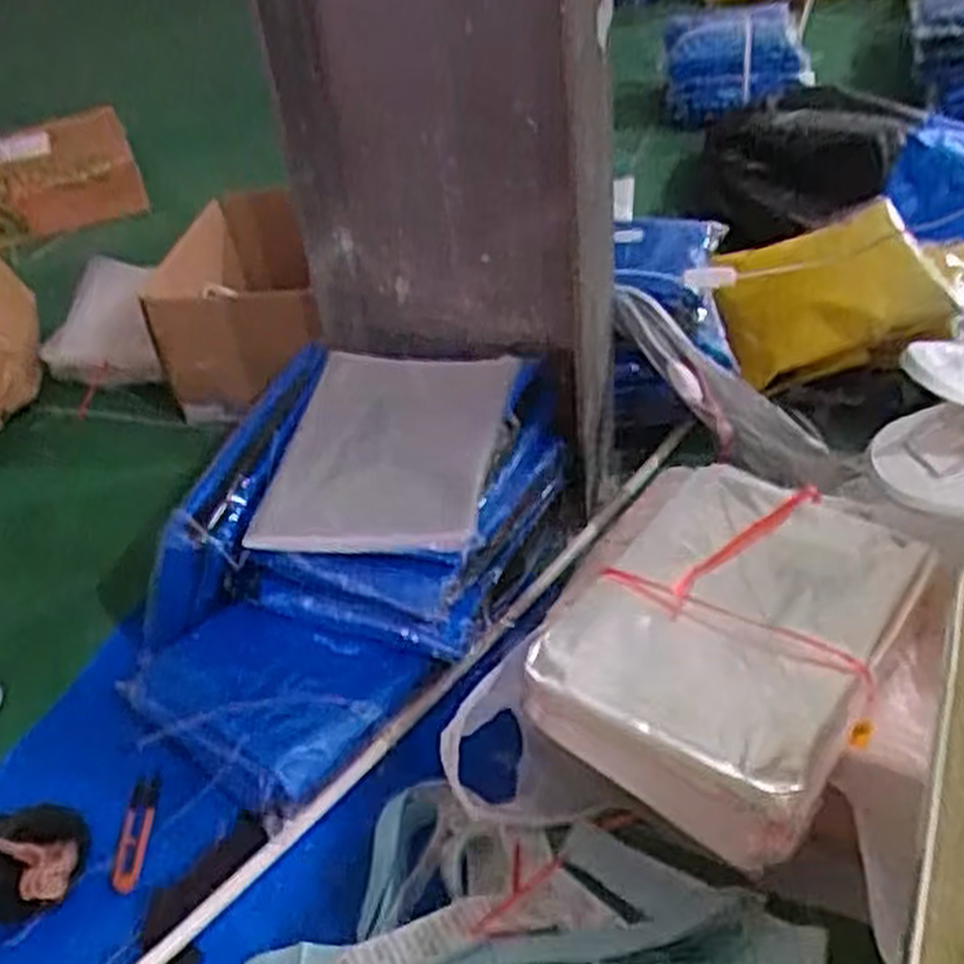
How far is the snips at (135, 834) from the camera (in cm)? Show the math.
Edges: (149, 775), (120, 894)
Real span ≈ 11.3 cm
Apparent span = sqrt((149 - 120)^2 + (894 - 775)^2) = 122 px
Focal length ≈ 980 px
Depth = focal length * real span / apparent span = 980 * 11.3 / 122 = 90.8 cm
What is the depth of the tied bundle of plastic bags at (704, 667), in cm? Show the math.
Edges: (832, 500), (675, 827)
Real span ≈ 31.5 cm
Apparent span = sqrt((832 - 675)^2 + (827 - 500)^2) = 363 px
Depth = focal length * real span / apparent span = 980 * 31.5 / 363 = 85.0 cm
